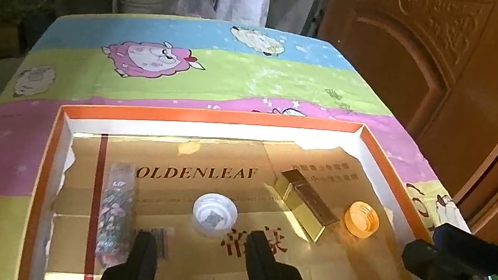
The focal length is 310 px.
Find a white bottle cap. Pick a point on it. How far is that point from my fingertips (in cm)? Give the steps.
Where the fingertips would meet: at (203, 240), depth: about 13.1 cm
White bottle cap: at (215, 212), depth: about 20.6 cm
Forward = object depth - fingertip depth = 20.6 - 13.1 = 7.5 cm
Right of the fingertips: about 0.8 cm
Down from the fingertips: about 0.0 cm
Straight-line distance = sqrt(forward^2 + right^2 + down^2) = sqrt(7.5^2 + 0.8^2 + 0.0^2) = 7.5 cm
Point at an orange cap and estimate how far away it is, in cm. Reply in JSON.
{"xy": [359, 219], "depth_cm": 22.6}
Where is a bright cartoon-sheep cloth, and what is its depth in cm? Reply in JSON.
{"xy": [156, 60], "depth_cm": 37.8}
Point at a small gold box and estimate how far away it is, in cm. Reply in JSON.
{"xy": [307, 208], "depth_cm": 21.6}
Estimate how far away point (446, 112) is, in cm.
51.8
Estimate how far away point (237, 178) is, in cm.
25.3
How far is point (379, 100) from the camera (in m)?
0.430
